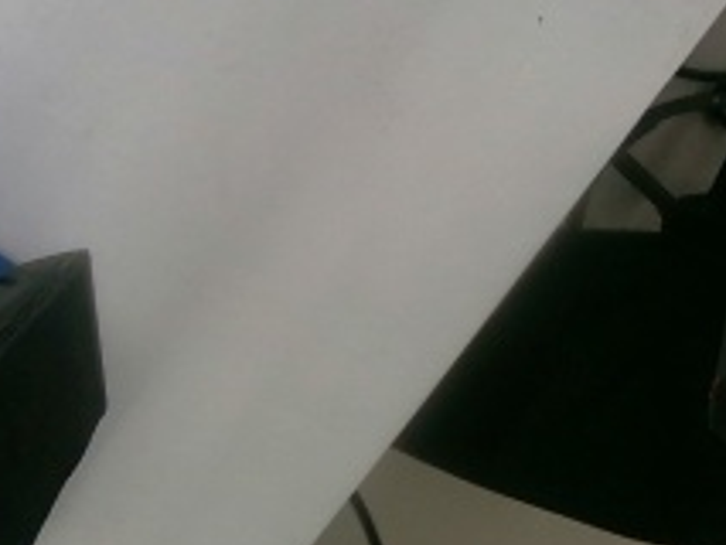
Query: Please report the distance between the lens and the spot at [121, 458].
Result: 30.5 cm
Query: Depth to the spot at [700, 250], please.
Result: 44.2 cm
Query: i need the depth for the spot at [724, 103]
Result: 85.6 cm
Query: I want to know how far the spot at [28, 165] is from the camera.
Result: 27.6 cm
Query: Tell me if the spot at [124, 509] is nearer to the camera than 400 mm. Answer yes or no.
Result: yes
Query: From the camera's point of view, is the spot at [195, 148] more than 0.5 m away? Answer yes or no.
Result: no
